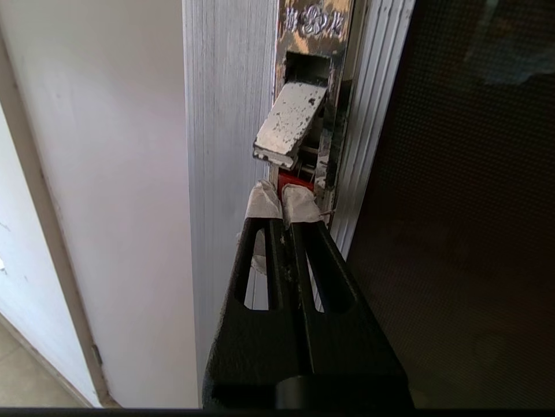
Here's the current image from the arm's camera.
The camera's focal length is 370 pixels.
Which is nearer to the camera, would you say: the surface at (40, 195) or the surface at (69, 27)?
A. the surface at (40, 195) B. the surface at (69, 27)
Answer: B.
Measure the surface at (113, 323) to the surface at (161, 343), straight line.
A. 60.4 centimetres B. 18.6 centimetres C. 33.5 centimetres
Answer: B.
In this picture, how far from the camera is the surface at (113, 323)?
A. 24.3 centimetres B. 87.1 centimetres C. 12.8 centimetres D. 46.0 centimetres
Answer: B.
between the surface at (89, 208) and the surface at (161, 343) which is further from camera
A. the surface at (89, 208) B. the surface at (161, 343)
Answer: B.
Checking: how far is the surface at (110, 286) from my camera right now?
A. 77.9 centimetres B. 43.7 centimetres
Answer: A.
